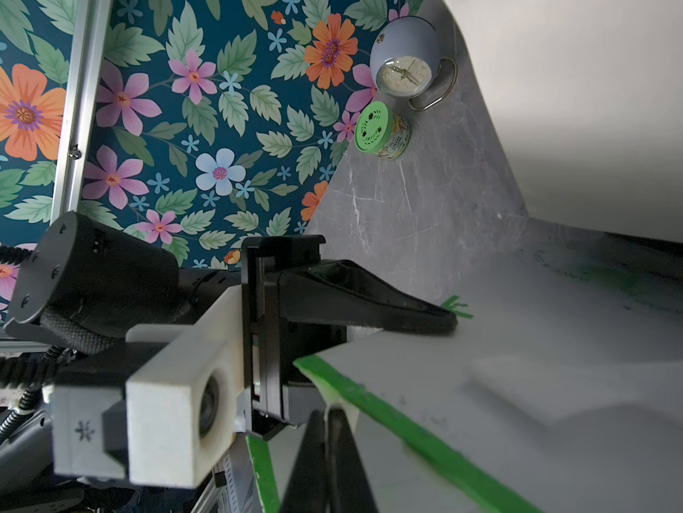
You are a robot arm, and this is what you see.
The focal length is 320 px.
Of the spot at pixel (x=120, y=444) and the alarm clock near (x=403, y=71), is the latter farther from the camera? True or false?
true
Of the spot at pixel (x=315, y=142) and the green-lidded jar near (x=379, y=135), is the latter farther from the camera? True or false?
false
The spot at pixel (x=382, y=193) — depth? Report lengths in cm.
49.7 centimetres
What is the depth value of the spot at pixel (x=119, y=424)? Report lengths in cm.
8.5 centimetres
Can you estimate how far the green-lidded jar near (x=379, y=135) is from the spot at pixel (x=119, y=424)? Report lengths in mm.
425 millimetres
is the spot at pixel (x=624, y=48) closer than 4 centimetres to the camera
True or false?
false
